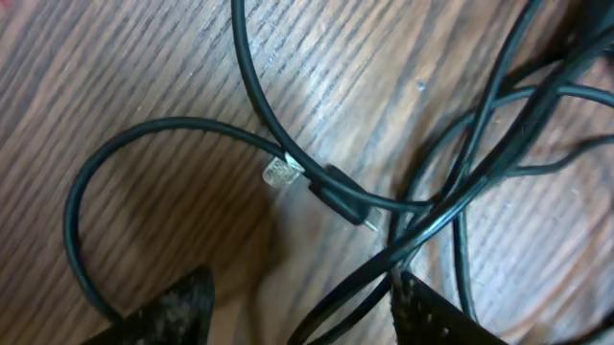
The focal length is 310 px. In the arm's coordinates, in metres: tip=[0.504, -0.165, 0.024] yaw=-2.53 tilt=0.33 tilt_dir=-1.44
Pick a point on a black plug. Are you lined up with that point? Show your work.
Black plug: at (342, 195)
Going straight down, the gripper lands at: (295, 249)
Gap right in the image: about 0.016 m
Gap up in the image: about 0.023 m
Image right, in the arm's axes = (cos(yaw), sin(yaw)) = (cos(-2.53), sin(-2.53)) = (-0.819, -0.574)
Image up, in the arm's axes = (-sin(yaw), cos(yaw)) = (0.574, -0.819)
Move = gap right * image right + gap up * image up = 0.016 * (-0.819, -0.574) + 0.023 * (0.574, -0.819) = (0.000, -0.028) m
Goal = tip + move = (0.504, -0.165) + (0.000, -0.028) = (0.504, -0.193) m
Length of the move = sqrt(0.000^2 + (-0.028)^2) = 0.028 m
Lined up (within 0.02 m)? 0.028 >= 0.02, so no
